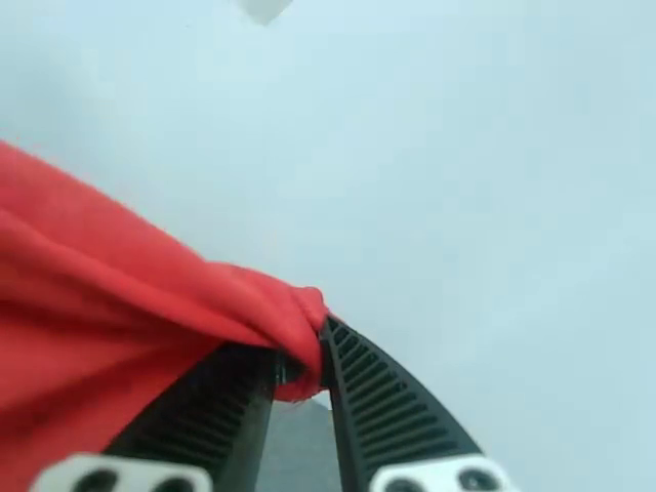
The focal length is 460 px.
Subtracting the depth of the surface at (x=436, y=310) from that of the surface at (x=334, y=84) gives -5.3 inches.
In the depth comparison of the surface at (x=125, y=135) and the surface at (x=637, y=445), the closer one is the surface at (x=125, y=135).
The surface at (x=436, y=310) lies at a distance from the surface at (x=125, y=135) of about 17.1 inches.
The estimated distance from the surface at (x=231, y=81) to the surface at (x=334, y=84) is 4.3 inches.
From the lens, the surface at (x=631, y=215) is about 21.1 inches away.
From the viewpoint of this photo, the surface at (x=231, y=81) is 19.4 inches away.
